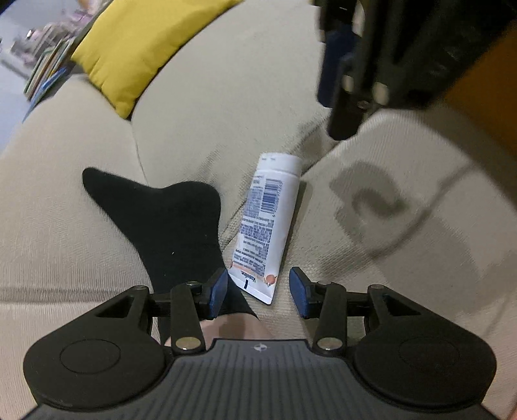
> Tell me how long the white tube is, end to end.
about 11.2 centimetres
> The yellow cushion or the white tube, farther from camera?
the yellow cushion
